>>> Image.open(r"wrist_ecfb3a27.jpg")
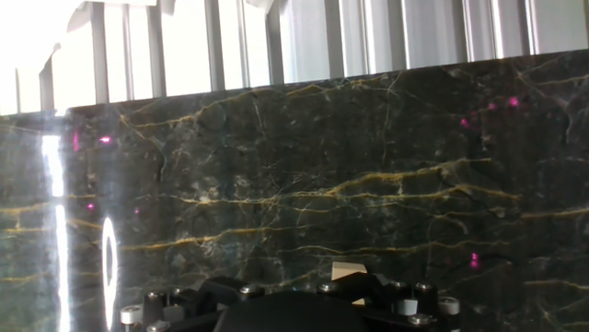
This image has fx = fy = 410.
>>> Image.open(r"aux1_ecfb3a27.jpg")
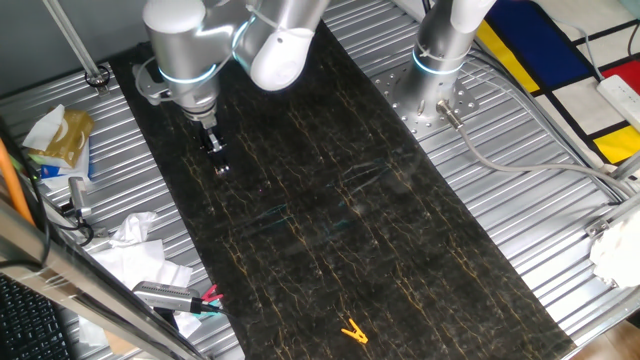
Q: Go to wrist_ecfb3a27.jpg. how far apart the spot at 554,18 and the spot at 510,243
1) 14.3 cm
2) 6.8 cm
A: 1) 14.3 cm
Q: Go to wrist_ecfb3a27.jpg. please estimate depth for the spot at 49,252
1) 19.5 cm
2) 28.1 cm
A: 2) 28.1 cm
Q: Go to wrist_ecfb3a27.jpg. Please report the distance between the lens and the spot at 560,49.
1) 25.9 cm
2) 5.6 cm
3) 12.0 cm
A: 1) 25.9 cm
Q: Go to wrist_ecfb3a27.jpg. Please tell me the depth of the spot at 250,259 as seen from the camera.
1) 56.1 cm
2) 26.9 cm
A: 2) 26.9 cm
